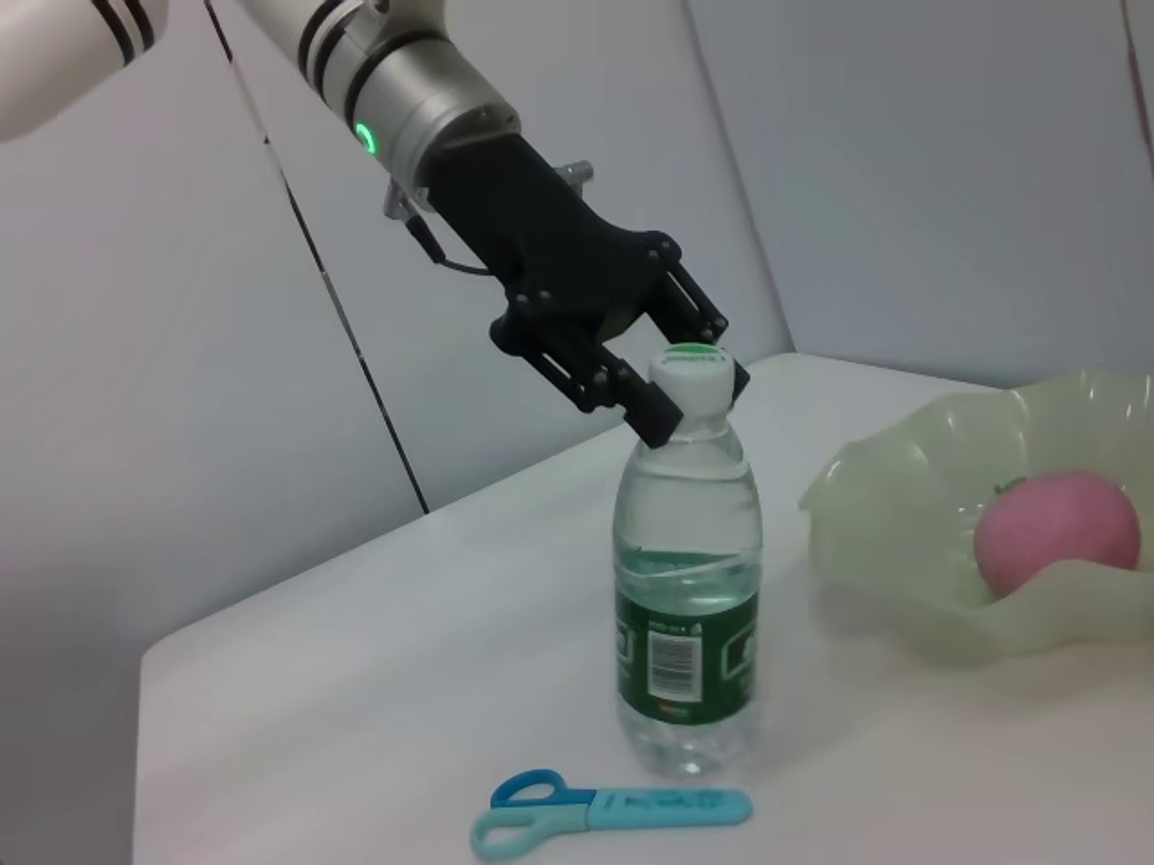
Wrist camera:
How wide is the bottle, so I know how far to open the claw, in m?
Answer:
0.056 m
How wide is the white cap at pixel (695, 373), so I know how far to open the claw, in m?
Answer:
0.031 m
Next: the fruit plate or the bottle, which is closer to the camera?
Answer:
the bottle
How much is the distance from the fruit plate at pixel (898, 500) to the white cap at pixel (695, 373), in m?
Answer:
0.215 m
Between the scissors at pixel (570, 810) and the bottle at pixel (687, 521), how far is it, in m?
Answer:
0.141 m
